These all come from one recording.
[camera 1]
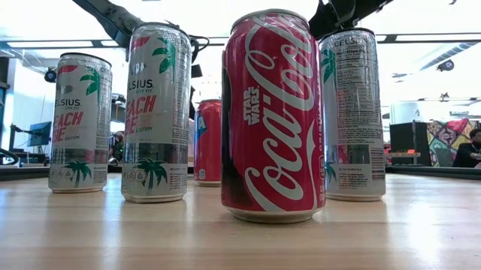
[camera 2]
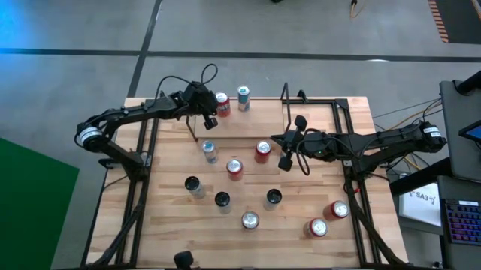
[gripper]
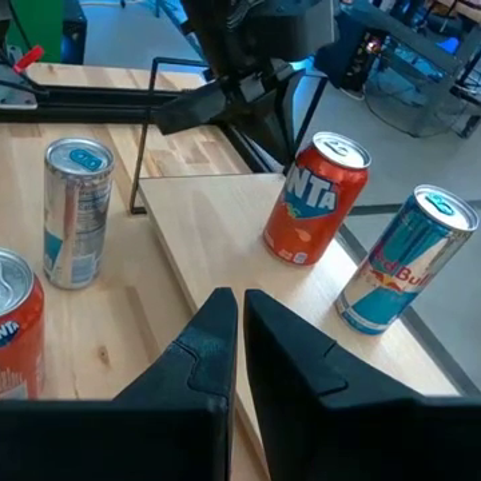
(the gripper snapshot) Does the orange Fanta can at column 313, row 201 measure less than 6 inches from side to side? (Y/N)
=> Y
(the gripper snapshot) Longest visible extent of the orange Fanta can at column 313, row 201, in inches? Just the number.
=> 5.2
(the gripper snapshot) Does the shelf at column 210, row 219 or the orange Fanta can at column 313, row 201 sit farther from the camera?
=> shelf
